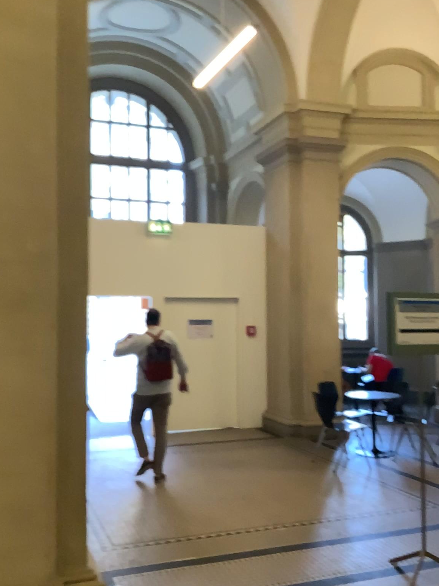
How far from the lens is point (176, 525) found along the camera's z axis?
473 centimetres

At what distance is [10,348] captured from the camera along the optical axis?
3.11 m

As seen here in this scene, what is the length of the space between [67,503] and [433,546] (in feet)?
8.43

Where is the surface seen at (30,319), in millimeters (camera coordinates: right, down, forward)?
(-984, 141, 3186)

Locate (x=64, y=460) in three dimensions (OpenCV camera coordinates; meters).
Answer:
(-0.84, 0.91, 3.33)

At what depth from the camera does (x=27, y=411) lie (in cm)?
315

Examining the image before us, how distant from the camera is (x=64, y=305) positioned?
134 inches

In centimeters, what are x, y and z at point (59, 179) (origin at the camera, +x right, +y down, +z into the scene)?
(-88, -62, 336)

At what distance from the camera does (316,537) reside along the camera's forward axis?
14.7ft

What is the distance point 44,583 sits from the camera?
10.3 feet

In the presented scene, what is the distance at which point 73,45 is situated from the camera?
3.46 metres

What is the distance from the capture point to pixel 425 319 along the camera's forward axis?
162 inches

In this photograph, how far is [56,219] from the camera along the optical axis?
3343mm
